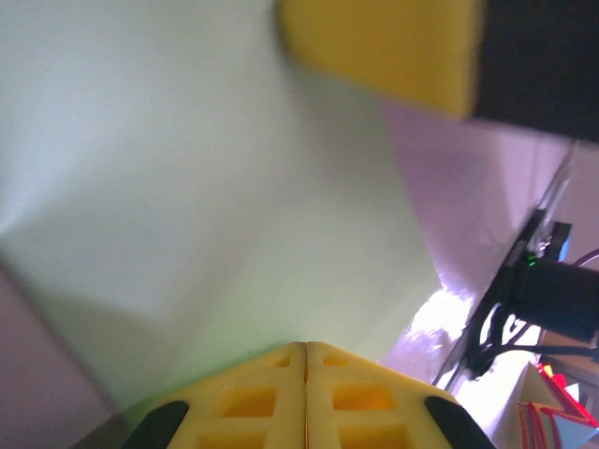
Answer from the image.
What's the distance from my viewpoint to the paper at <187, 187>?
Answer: Roughly 0.071 meters from the viewpoint.
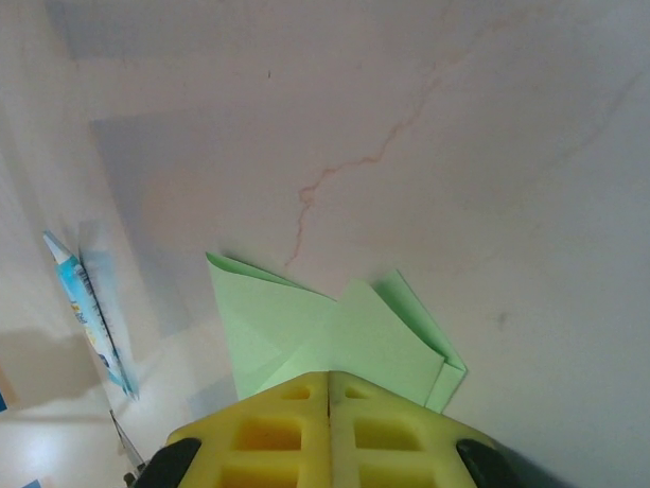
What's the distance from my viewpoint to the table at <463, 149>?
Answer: Roughly 0.052 meters from the viewpoint.
